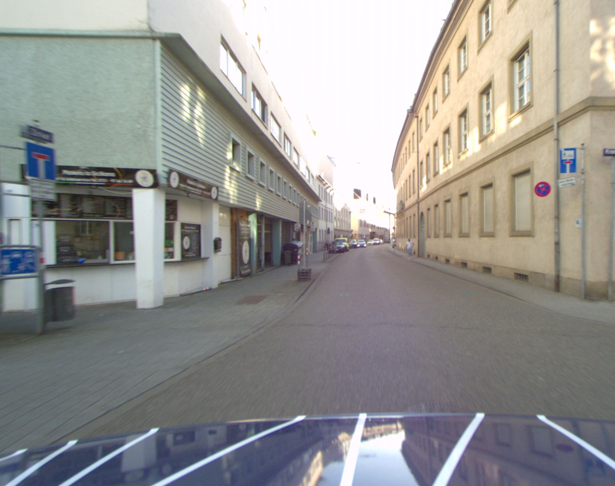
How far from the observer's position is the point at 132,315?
348 inches

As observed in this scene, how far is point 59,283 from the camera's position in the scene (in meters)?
9.32

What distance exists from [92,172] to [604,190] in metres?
12.0

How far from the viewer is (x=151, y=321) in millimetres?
8181

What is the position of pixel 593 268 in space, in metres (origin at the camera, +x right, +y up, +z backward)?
(6.97, -0.63, -7.43)

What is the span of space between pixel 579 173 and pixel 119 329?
11.1 m

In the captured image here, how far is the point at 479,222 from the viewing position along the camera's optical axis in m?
14.6

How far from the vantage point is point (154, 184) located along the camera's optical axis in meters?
8.55

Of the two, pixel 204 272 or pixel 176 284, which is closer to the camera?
pixel 176 284

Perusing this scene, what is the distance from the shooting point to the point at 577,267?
797cm

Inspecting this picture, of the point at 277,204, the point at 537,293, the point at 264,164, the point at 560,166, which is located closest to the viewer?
the point at 560,166

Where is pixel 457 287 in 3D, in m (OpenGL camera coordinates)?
(5.37, -1.61, -11.66)

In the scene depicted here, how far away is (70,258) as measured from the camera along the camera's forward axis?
31.1 feet

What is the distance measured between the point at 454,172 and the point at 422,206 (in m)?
10.4

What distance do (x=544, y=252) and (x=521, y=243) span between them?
141 cm

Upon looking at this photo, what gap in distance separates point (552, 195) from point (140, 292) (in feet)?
36.5

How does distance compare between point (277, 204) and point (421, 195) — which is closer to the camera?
point (277, 204)

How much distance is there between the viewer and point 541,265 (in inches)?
379

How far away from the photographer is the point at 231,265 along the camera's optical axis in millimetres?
14971

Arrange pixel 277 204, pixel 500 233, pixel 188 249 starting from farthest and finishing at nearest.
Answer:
pixel 277 204 > pixel 500 233 > pixel 188 249

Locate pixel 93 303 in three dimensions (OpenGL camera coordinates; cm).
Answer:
(-519, -149, -966)

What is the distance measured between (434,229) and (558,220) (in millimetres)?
14595

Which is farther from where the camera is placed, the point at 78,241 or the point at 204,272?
the point at 204,272
